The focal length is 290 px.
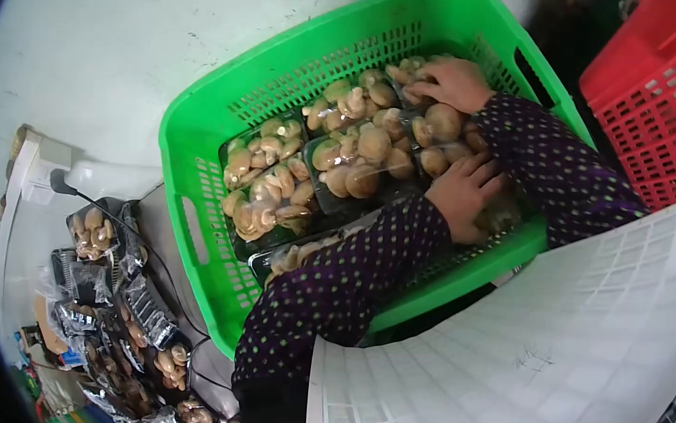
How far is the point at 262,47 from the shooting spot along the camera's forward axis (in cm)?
37.8

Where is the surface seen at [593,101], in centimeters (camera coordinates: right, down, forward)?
(39.9, -16.9, 29.8)

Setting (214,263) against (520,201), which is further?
(214,263)

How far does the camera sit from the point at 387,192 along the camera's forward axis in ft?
1.479

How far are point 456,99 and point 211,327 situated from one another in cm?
47.9

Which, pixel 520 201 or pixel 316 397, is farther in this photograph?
pixel 520 201

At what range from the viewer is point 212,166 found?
0.523 metres

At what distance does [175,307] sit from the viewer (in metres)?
0.611

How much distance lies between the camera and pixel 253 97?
491 mm

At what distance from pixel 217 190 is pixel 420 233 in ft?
1.265

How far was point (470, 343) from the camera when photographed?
0.201 m

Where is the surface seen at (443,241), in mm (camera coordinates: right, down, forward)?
(124, 37, 324)

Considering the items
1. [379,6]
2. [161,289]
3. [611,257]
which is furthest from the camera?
[161,289]

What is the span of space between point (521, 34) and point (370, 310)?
423 millimetres

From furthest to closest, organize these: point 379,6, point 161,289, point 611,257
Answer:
point 161,289
point 379,6
point 611,257

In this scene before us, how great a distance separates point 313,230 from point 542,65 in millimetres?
442

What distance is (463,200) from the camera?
317 mm

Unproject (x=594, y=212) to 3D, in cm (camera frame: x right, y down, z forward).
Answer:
(23.7, 0.8, 19.2)

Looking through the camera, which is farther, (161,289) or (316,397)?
(161,289)

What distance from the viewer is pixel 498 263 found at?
28.8 centimetres

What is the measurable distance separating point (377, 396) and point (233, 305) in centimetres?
30.6

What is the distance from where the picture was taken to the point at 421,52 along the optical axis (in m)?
0.491

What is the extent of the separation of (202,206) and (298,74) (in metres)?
0.280
